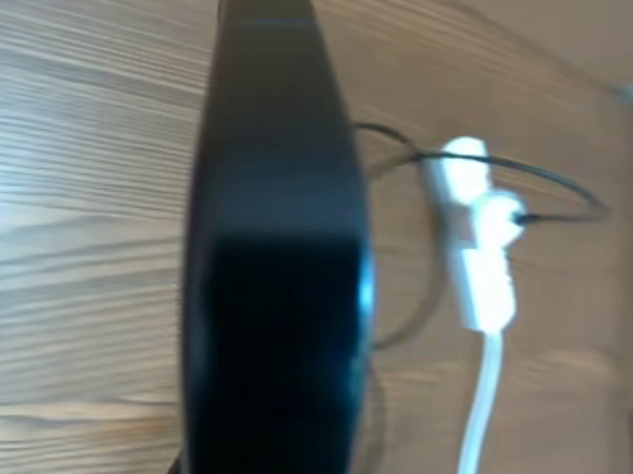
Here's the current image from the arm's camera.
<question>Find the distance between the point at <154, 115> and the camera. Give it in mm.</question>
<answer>It's roughly 399 mm from the lens.</answer>
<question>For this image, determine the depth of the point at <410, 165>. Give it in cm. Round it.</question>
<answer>It's roughly 60 cm from the lens.</answer>
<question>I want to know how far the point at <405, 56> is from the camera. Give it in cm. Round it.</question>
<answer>60 cm.</answer>
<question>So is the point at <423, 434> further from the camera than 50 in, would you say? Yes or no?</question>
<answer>No</answer>
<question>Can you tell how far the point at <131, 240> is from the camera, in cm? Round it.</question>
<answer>Close to 39 cm.</answer>
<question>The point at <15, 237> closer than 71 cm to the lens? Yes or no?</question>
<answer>Yes</answer>
